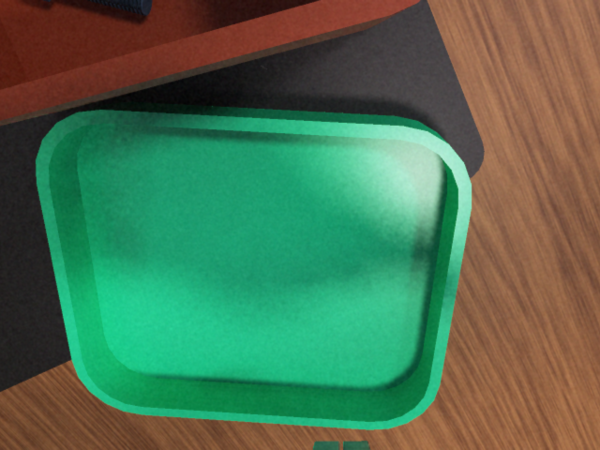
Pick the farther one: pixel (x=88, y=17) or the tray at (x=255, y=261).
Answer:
The tray at (x=255, y=261)
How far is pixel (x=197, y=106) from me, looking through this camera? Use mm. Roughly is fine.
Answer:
161 mm
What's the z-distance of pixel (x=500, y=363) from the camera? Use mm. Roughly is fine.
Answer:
193 mm
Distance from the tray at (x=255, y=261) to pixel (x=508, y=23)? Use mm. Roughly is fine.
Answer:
123 mm
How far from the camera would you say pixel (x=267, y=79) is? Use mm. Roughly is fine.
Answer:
158 mm
